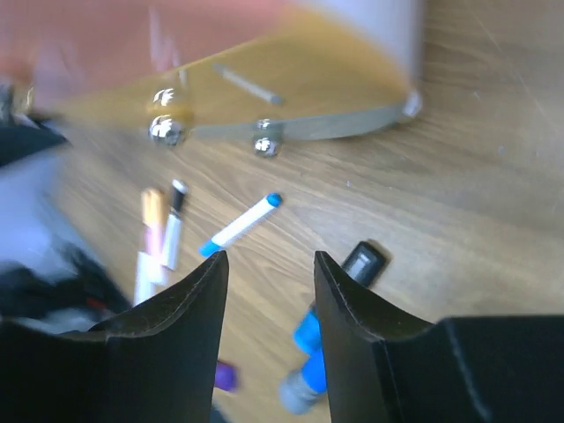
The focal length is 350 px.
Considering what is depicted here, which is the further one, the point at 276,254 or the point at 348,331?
the point at 276,254

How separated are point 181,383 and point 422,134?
0.212 metres

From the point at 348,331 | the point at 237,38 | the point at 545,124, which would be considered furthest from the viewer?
the point at 545,124

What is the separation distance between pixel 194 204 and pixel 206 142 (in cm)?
7.3

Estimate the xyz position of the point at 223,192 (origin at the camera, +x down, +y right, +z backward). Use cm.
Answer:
(-2.2, -6.5, -36.9)

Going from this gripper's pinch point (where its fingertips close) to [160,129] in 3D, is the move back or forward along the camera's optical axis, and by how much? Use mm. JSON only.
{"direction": "forward", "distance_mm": 28}

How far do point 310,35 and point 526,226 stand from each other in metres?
0.176

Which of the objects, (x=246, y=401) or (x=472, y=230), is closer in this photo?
(x=472, y=230)

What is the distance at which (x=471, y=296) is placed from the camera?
0.217m

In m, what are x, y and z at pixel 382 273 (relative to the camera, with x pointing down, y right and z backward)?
(0.045, 0.072, -0.256)

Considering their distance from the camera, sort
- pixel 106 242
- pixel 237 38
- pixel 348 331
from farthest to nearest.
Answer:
pixel 106 242 > pixel 237 38 > pixel 348 331

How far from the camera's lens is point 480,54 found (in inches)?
8.14

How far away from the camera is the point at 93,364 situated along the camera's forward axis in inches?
1.87

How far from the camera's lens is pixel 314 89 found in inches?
5.29

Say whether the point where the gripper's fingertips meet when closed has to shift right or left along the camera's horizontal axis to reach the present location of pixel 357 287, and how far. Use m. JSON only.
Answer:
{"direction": "right", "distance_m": 0.027}

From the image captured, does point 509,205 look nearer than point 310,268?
Yes

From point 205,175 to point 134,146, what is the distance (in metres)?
0.172

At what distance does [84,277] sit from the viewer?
0.578 metres

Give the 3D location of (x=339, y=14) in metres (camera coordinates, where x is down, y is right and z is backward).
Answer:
(-0.056, 0.016, -0.097)

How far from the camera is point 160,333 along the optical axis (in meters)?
0.069

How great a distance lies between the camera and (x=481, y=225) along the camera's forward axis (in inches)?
8.33

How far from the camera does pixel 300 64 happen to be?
4.25 inches

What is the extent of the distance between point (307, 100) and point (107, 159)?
0.501 meters

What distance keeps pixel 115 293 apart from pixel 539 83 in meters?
0.586

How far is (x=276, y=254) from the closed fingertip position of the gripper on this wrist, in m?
0.175

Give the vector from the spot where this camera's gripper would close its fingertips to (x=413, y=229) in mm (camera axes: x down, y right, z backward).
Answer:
(-8, 96, -90)

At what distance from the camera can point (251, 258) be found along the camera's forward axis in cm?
34.5
